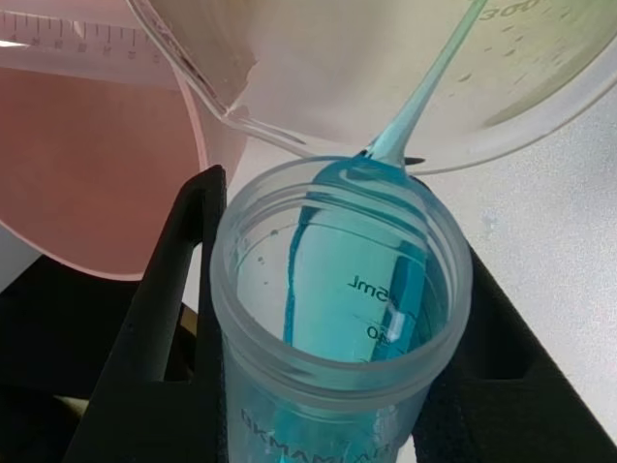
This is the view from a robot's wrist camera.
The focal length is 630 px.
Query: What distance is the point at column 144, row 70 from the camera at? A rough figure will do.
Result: The point at column 144, row 70 sits about 208 millimetres away.
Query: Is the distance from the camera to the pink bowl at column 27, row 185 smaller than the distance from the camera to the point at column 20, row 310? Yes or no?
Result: yes
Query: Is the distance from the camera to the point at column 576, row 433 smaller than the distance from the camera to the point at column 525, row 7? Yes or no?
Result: yes
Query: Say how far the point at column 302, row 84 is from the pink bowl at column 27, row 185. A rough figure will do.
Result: 118 millimetres or so.
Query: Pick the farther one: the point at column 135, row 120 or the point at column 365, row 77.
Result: I'd go with the point at column 135, row 120.
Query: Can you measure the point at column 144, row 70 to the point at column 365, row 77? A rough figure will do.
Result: My estimate is 75 millimetres.
